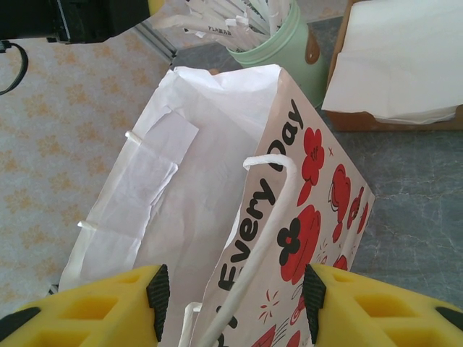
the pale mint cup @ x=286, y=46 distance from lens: 359 millimetres
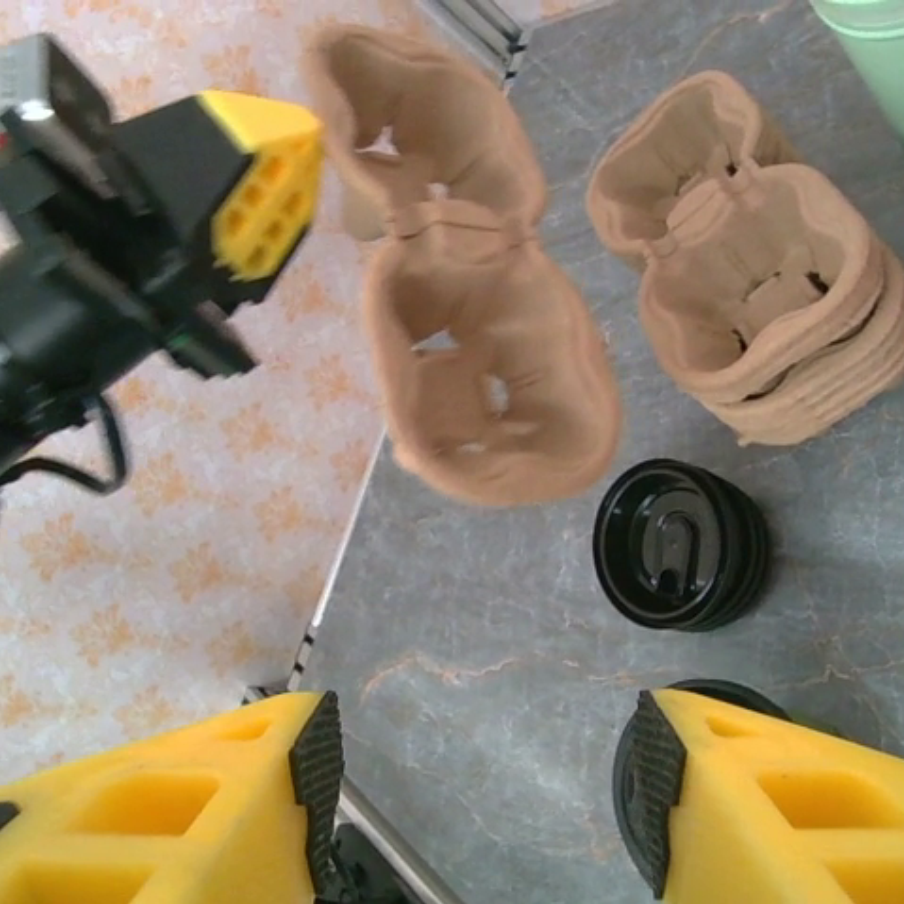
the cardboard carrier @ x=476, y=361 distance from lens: 257 millimetres
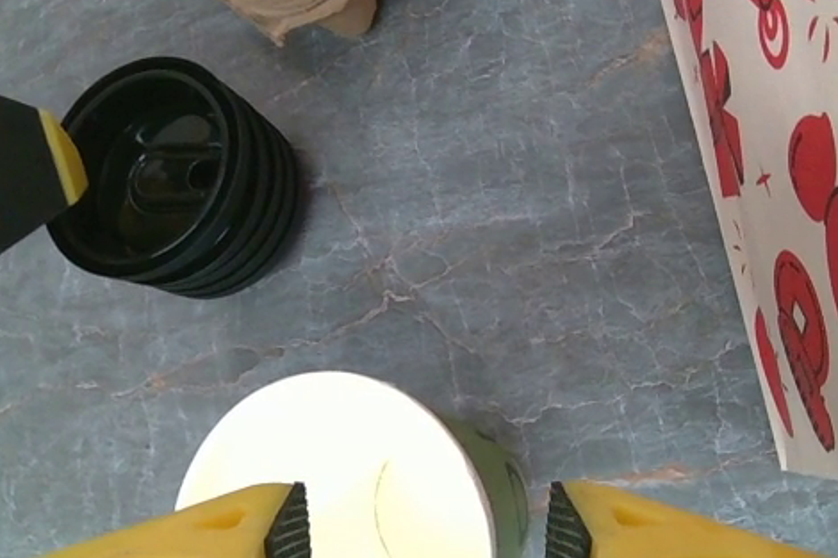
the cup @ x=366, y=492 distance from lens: 269 millimetres
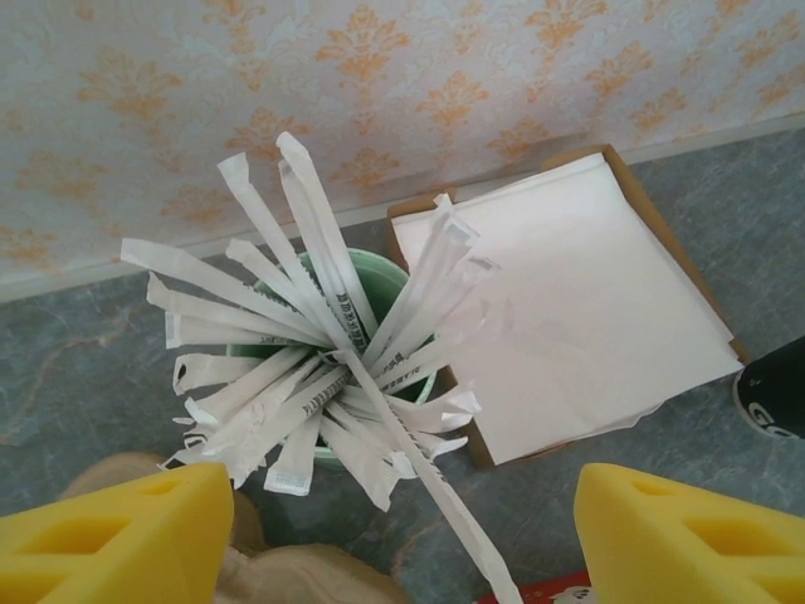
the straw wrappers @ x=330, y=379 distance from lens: 274 millimetres
